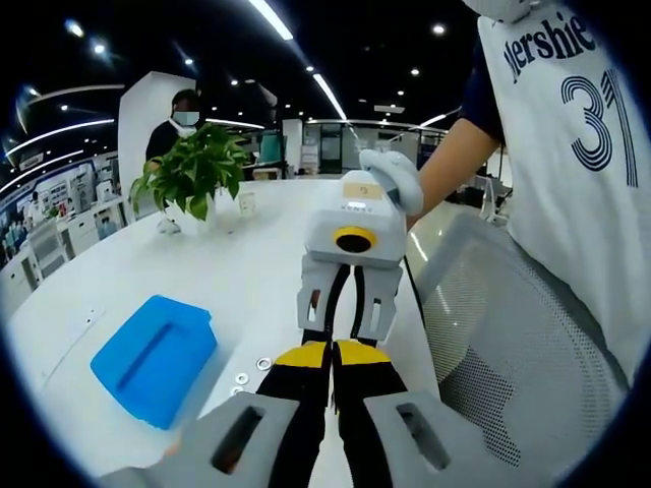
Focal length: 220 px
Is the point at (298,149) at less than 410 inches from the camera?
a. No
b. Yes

b

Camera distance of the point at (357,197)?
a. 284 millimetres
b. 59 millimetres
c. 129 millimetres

c

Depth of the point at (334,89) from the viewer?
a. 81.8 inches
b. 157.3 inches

b

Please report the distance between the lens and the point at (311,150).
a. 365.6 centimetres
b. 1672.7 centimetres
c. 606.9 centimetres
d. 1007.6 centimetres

c

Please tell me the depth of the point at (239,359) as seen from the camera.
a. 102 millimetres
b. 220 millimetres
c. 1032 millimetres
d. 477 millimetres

b

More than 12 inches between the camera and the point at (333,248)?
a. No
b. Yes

a

